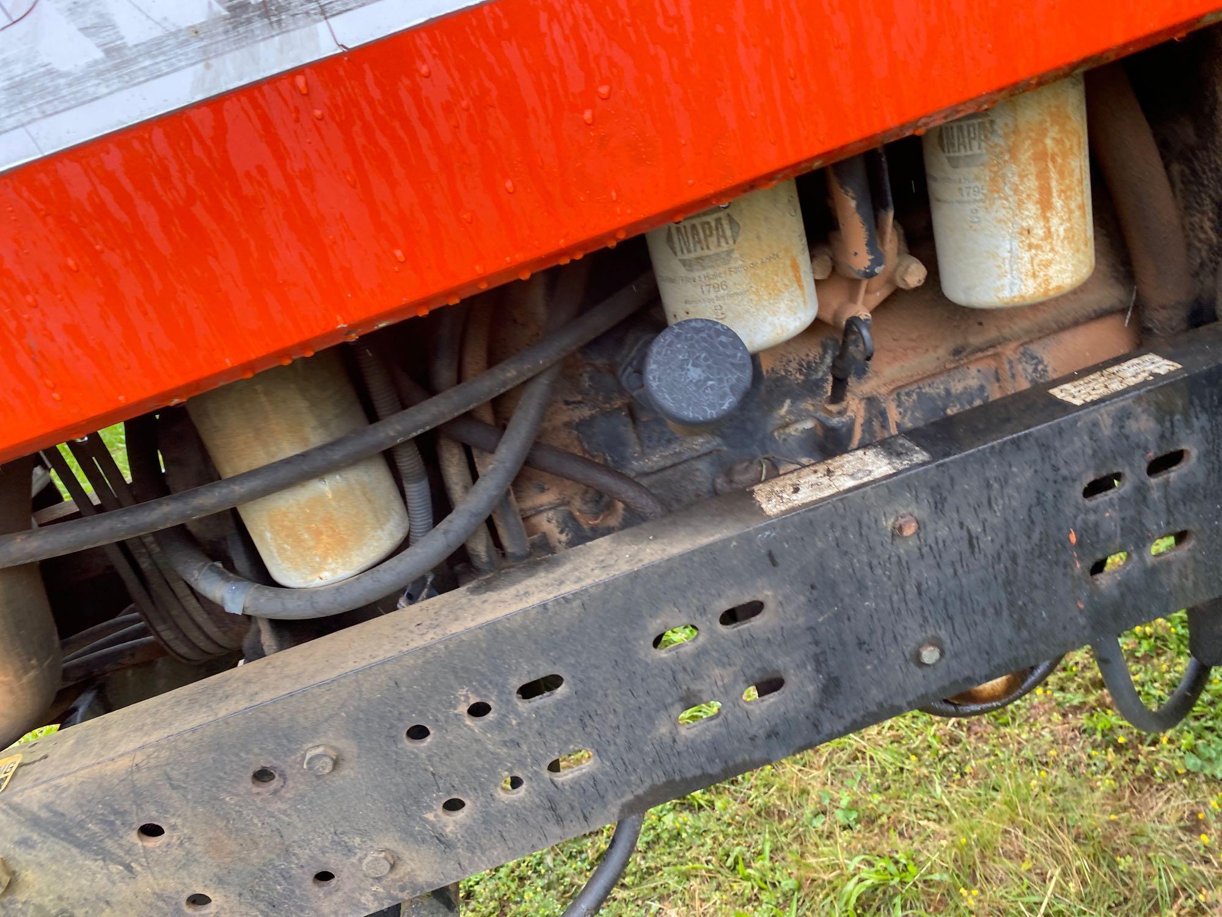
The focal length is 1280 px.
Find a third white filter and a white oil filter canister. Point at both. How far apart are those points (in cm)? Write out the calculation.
Third white filter: pixel (1012, 199), depth ≈ 76.5 cm
White oil filter canister: pixel (316, 505), depth ≈ 76.8 cm
Offset across the image ≈ 45.6 cm
Depth offset = 76.8 - 76.5 = 0.3 cm
Straight-line distance = √(offset across the image² + depth offset²) = √(45.6² + 0.3²) = 45.6 cm
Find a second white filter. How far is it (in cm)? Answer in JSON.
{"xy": [739, 266], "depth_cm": 76.5}
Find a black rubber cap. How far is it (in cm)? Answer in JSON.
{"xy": [696, 371], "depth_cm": 73.4}
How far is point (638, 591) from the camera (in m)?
0.748
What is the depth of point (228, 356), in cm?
64.8
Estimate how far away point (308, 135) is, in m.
0.612
